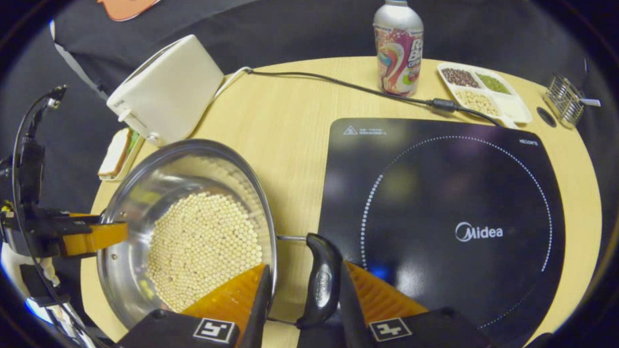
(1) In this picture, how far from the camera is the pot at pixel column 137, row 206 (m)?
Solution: 0.206 meters.
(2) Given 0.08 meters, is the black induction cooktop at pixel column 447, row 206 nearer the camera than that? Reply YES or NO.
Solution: NO.
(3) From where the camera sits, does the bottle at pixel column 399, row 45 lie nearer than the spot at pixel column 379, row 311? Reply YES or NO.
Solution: NO.
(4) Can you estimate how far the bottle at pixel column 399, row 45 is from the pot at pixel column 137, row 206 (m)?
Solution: 0.404 meters.
